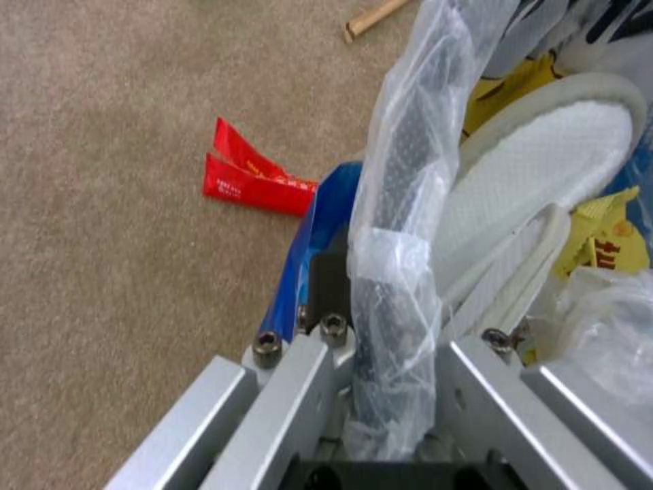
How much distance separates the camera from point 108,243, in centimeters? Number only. 37
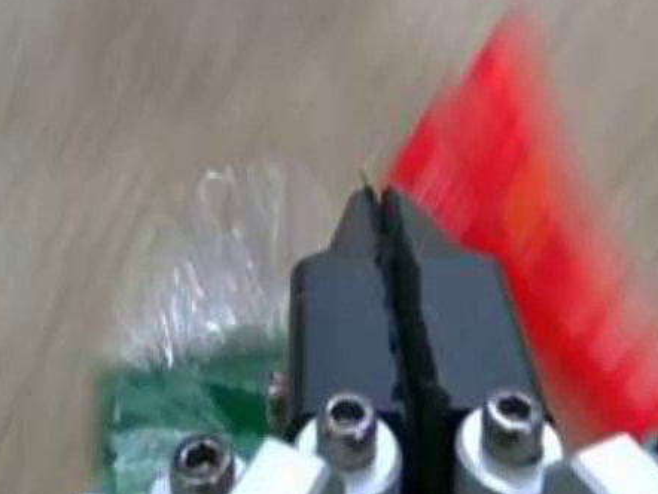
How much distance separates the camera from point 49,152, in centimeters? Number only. 33
